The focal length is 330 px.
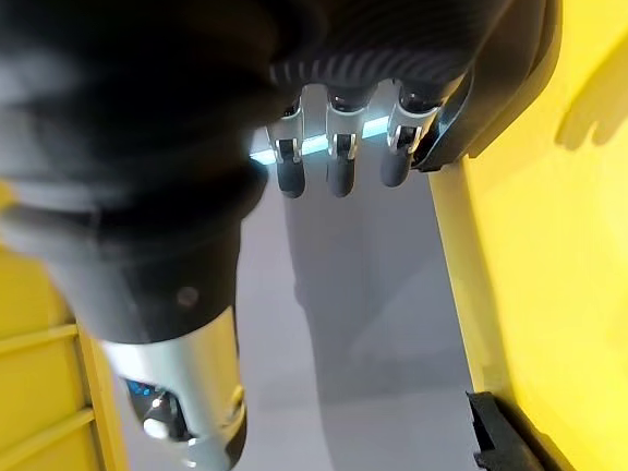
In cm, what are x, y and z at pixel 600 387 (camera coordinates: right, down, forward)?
(12.8, 6.8, 14.3)

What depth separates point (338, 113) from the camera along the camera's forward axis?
15.6 cm

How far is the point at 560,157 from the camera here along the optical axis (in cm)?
14.9

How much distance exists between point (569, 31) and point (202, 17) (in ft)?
0.494

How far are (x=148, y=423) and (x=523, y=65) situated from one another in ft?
0.652

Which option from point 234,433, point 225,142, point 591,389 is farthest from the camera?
point 591,389

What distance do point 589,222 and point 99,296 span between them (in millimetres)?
172

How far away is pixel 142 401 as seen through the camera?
0.279 ft

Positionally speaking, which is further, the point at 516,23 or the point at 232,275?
the point at 516,23

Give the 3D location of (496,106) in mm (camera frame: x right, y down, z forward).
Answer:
(97, -68, 176)

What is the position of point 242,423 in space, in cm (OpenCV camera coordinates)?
(-2.4, 6.3, 10.8)

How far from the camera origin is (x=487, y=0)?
0.233ft

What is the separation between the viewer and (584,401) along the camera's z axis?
0.158 meters

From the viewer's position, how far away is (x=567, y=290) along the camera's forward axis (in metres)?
0.158

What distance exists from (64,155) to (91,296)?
29 millimetres

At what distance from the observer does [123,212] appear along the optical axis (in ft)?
0.177

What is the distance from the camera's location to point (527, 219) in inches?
7.45

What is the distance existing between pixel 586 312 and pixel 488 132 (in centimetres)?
13.4

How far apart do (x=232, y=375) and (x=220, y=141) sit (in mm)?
69

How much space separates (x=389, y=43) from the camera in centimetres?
7.2

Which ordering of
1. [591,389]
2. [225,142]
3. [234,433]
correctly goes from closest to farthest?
1. [225,142]
2. [234,433]
3. [591,389]

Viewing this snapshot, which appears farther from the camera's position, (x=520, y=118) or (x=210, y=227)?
(x=520, y=118)

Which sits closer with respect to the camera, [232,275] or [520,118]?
[232,275]
